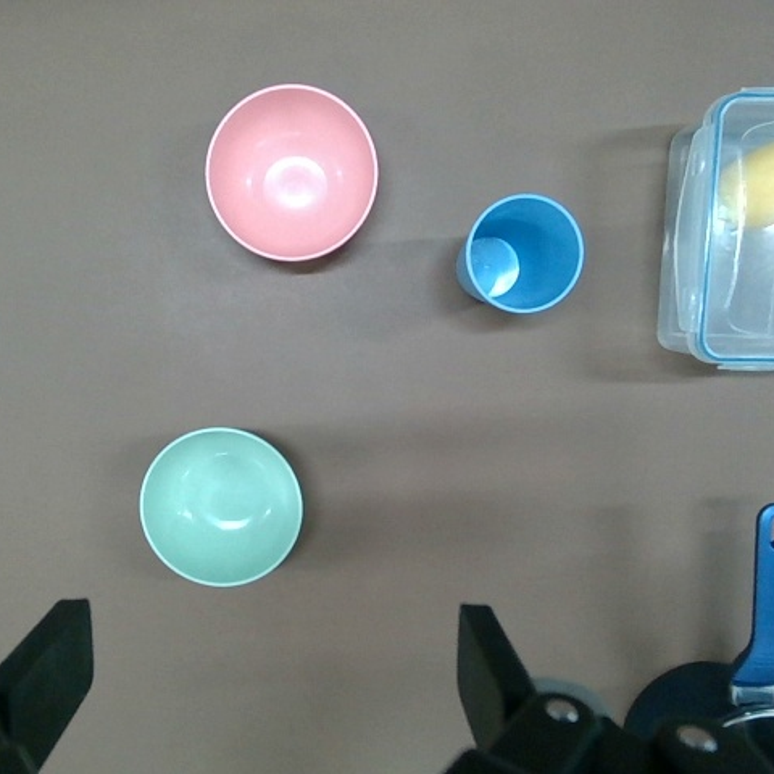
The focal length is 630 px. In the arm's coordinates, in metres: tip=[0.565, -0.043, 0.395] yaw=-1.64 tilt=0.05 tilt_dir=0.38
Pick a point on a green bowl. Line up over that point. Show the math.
Green bowl: at (223, 500)
Going straight down, the gripper lands at: (315, 424)
Offset right in the image ≈ -0.085 m
Offset up in the image ≈ -0.067 m
Image right, in the arm's axes = (cos(yaw), sin(yaw)) = (cos(-1.64), sin(-1.64)) = (-0.069, -0.998)
Image up, in the arm's axes = (-sin(yaw), cos(yaw)) = (0.998, -0.069)
Move = offset right * image right + offset up * image up = -0.085 * (-0.069, -0.998) + (-0.067) * (0.998, -0.069) = (-0.061, 0.089) m
Goal = tip + move = (0.565, -0.043) + (-0.061, 0.089) = (0.504, 0.046) m
Distance to move = sqrt((-0.061)^2 + 0.089^2) = 0.108 m
Lined up before the move (within 0.02 m)? 0.108 >= 0.02, so no
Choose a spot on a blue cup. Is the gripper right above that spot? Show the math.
Blue cup: at (520, 258)
Going straight down, the gripper lands at: (315, 424)
Offset right in the image ≈ 0.177 m
Offset up in the image ≈ 0.143 m
Image right, in the arm's axes = (cos(yaw), sin(yaw)) = (cos(-1.64), sin(-1.64)) = (-0.069, -0.998)
Image up, in the arm's axes = (-sin(yaw), cos(yaw)) = (0.998, -0.069)
Move = offset right * image right + offset up * image up = 0.177 * (-0.069, -0.998) + 0.143 * (0.998, -0.069) = (0.131, -0.187) m
Goal = tip + move = (0.565, -0.043) + (0.131, -0.187) = (0.696, -0.230) m
Distance to move = sqrt(0.131^2 + (-0.187)^2) = 0.228 m
Lined up (within 0.02 m)? 0.228 >= 0.02, so no
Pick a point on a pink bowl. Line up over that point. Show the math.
Pink bowl: at (291, 157)
Going straight down, the gripper lands at: (315, 424)
Offset right in the image ≈ -0.017 m
Offset up in the image ≈ 0.230 m
Image right, in the arm's axes = (cos(yaw), sin(yaw)) = (cos(-1.64), sin(-1.64)) = (-0.069, -0.998)
Image up, in the arm's axes = (-sin(yaw), cos(yaw)) = (0.998, -0.069)
Move = offset right * image right + offset up * image up = -0.017 * (-0.069, -0.998) + 0.230 * (0.998, -0.069) = (0.231, 0.001) m
Goal = tip + move = (0.565, -0.043) + (0.231, 0.001) = (0.796, -0.042) m
Distance to move = sqrt(0.231^2 + 0.001^2) = 0.231 m
Lined up before the move (within 0.02 m)? 0.231 >= 0.02, so no
